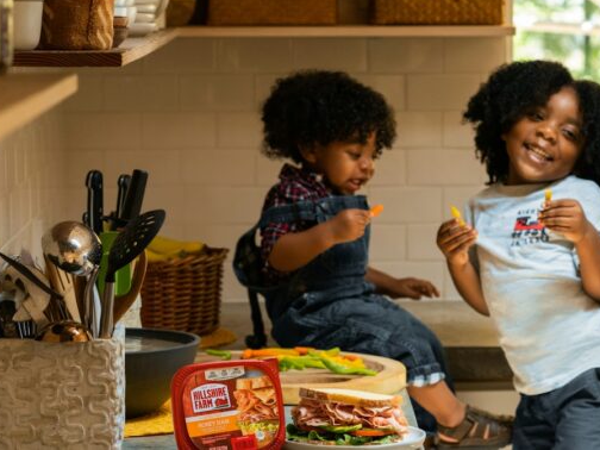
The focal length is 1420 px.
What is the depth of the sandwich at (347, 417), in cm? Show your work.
Edges: (292, 418), (408, 424)
Physical span: about 19.9 cm
Apparent span = sqrt((408 - 292)^2 + (424 - 418)^2) = 116 px
Depth = focal length * physical span / apparent span = 1420 * 19.9 / 116 = 243.6 cm
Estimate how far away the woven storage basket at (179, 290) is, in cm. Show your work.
Edges: (203, 245), (203, 336)
Physical span: about 24.7 cm
Apparent span = 336 - 245 = 91 px
Depth = focal length * physical span / apparent span = 1420 * 24.7 / 91 = 385.4 cm
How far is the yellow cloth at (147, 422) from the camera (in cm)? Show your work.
Edges: (125, 424), (173, 424)
Physical span: about 8.6 cm
Apparent span = 173 - 125 = 48 px
Depth = focal length * physical span / apparent span = 1420 * 8.6 / 48 = 254.4 cm
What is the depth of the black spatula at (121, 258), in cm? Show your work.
Edges: (144, 212), (100, 337)
Physical span: about 21.7 cm
Apparent span = sqrt((144 - 100)^2 + (337 - 212)^2) = 133 px
Depth = focal length * physical span / apparent span = 1420 * 21.7 / 133 = 231.7 cm
